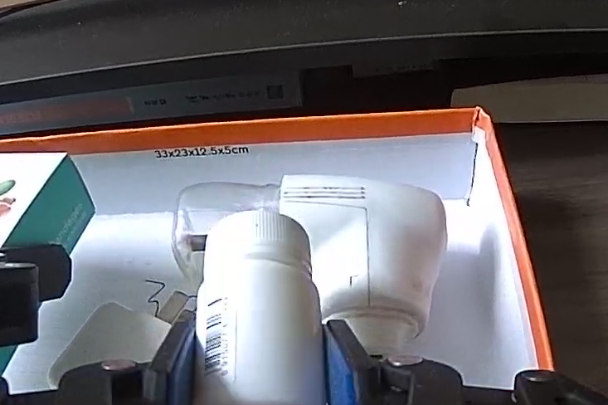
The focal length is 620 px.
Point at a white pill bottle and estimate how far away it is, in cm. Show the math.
Location: (258, 304)
Opposite edges: (196, 328), (321, 328)
Span in pixels = 321 - 196 = 125 px
Physical span ≈ 2.7 cm
Distance from the camera = focal length · physical span / span in pixels = 620 · 2.7 / 125 = 13.4 cm
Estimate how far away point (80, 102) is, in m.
0.292
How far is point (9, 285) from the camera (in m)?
0.138
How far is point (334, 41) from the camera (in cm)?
23.0
